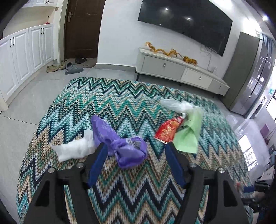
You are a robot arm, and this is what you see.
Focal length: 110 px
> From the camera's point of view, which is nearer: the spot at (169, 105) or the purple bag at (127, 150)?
The purple bag at (127, 150).
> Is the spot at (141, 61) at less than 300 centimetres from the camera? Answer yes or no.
Yes.
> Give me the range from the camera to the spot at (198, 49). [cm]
126.0 centimetres.
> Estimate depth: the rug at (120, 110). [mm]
238 millimetres.
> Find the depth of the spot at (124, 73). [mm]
1492 millimetres.
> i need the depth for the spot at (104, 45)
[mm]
1229 millimetres.
